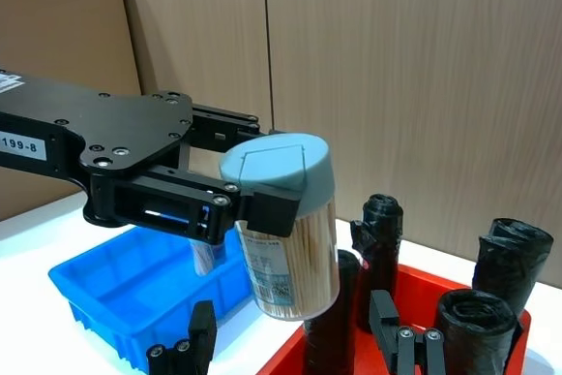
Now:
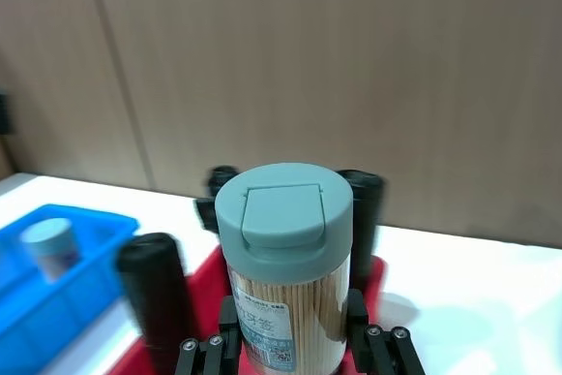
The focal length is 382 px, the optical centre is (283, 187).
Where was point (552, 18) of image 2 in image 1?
out of view
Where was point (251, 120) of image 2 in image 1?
[390, 150]
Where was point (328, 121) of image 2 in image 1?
[472, 163]
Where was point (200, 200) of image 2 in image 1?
[357, 222]
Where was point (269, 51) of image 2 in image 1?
[424, 89]
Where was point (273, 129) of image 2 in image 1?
[411, 161]
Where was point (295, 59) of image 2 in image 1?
[450, 100]
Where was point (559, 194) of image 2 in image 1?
out of view
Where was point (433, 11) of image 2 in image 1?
out of view
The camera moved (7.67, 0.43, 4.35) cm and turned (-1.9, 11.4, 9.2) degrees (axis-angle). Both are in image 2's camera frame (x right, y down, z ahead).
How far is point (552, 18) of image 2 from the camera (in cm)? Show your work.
Same point in image 1: out of view, so can't triangulate
Estimated depth ≈ 34.0 cm
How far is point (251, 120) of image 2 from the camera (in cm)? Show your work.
Same point in image 1: (390, 150)
Lens distortion: small
Without the rotation = (390, 150) rotated by (1.9, -11.4, -9.2) degrees = (304, 128)
Disparity in x = 304 - 251 = 53 px
Pixels from centre = 304 - 283 = 21 px
Depth = (focal length × move right - pixels from centre × move ahead) / disparity = (382 × 7.67 - 21 × 4.35) / 53 = (2929.94 - 91.35) / 53 = 2838.59 / 53 = 53.6 cm
